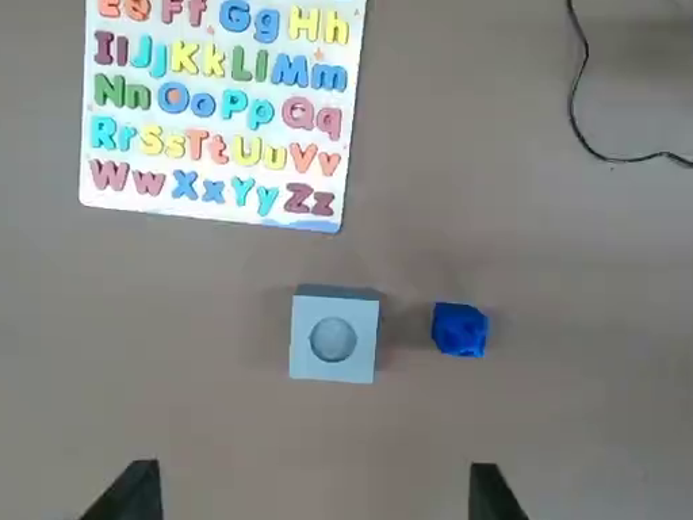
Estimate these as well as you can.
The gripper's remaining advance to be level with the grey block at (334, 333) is 405 millimetres.
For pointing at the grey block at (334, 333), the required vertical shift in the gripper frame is down.
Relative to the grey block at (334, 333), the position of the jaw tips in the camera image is lower.
